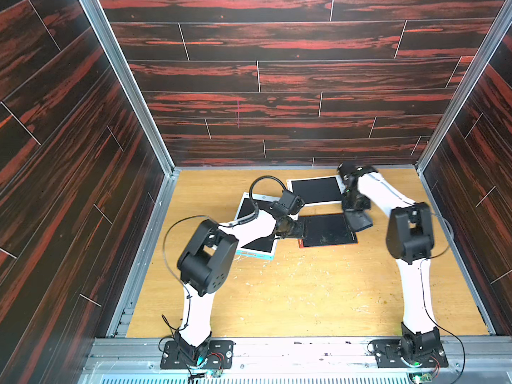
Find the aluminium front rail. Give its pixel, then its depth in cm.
(262, 361), 74.3 cm
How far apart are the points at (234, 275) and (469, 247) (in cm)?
84.0
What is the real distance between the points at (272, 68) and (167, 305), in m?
0.86
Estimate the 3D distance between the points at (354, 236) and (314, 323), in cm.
34.8
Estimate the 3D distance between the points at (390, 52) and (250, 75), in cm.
46.3
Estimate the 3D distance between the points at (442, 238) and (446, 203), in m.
0.17
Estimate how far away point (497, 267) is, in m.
0.82
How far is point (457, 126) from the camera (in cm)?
101.2
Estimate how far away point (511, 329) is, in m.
0.78
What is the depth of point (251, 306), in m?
0.84
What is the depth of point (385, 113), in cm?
102.4
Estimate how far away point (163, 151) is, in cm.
115.4
